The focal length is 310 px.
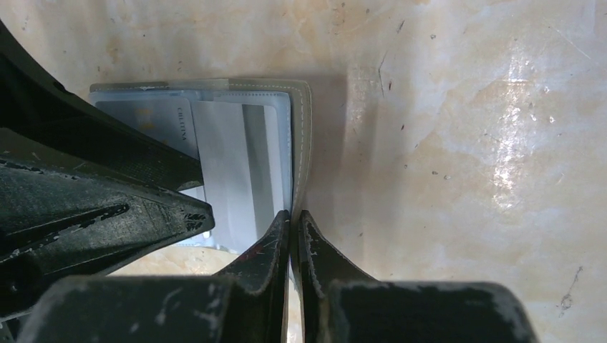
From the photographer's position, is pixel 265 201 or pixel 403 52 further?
pixel 265 201

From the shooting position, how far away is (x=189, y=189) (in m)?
0.175

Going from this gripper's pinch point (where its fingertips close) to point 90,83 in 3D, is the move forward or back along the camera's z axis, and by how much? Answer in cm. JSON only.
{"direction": "forward", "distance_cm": 4.4}

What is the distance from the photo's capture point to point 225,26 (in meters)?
0.150

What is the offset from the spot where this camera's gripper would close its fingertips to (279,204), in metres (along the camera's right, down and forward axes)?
(-0.008, -0.005, 0.005)

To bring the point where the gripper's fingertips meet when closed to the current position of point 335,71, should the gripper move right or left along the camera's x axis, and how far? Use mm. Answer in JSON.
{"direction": "right", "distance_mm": 18}

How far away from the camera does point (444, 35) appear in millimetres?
120

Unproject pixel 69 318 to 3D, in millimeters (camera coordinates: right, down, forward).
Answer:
(-23, 14, 30)

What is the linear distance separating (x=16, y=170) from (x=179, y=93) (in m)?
0.078

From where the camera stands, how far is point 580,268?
12.9 centimetres

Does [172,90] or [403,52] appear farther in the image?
[172,90]

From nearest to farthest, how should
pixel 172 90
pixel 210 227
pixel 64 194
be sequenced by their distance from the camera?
pixel 64 194 → pixel 210 227 → pixel 172 90

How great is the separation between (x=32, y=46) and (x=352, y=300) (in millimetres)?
267

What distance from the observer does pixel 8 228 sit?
109mm

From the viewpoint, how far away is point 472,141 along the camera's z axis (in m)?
0.128

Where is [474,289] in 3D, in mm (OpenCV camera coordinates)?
(18, 12, 33)

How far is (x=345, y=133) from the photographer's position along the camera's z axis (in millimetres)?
146

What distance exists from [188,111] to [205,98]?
1.2 cm

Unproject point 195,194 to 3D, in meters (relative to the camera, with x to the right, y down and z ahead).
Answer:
(-0.061, 0.012, 0.175)

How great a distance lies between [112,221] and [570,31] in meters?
0.183

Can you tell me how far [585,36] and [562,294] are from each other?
0.348 feet

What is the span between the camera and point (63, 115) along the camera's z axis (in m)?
0.138

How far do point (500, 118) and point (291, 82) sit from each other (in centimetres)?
9.0

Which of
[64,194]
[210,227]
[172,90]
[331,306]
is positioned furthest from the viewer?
[172,90]

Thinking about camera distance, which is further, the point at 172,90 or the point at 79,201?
the point at 172,90

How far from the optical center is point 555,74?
111mm

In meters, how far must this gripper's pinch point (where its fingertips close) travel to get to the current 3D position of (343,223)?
0.028
